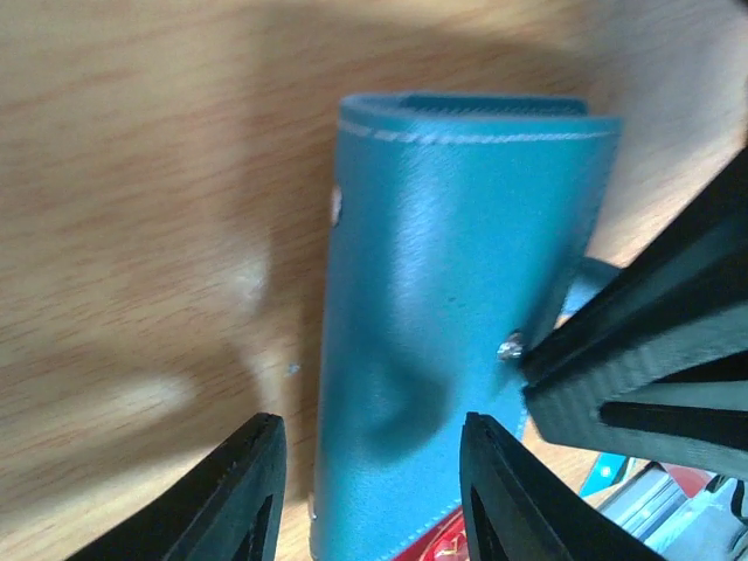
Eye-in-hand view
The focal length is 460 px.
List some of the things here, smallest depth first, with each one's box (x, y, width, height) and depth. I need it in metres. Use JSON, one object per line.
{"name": "light blue plastic object", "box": [312, 94, 307, 467], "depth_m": 0.079}
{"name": "light blue plastic object", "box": [580, 452, 51, 45], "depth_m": 0.242}

